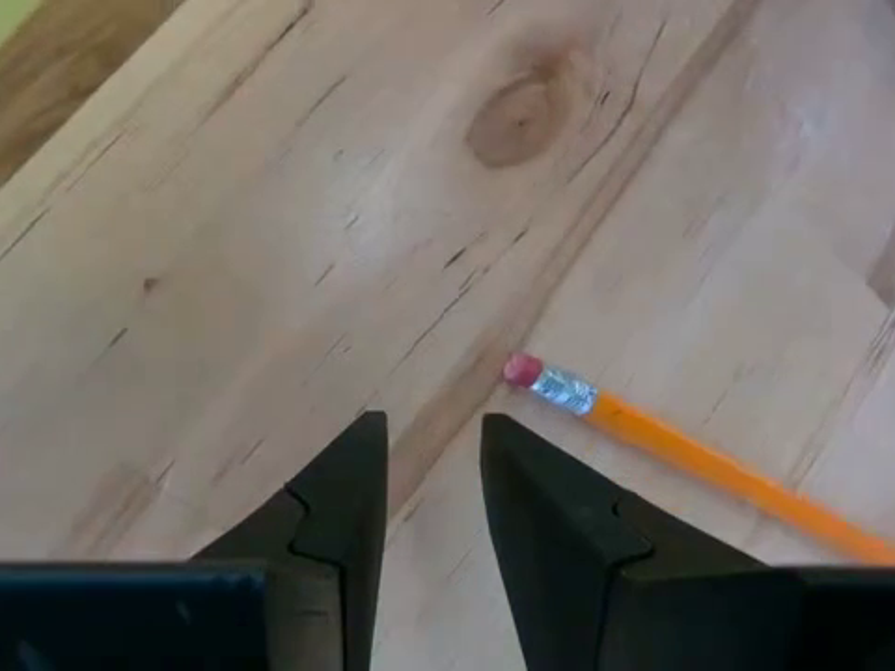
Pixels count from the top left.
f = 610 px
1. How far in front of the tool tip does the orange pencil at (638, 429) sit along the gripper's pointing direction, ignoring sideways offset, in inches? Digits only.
1.1
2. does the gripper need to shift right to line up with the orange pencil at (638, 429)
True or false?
true
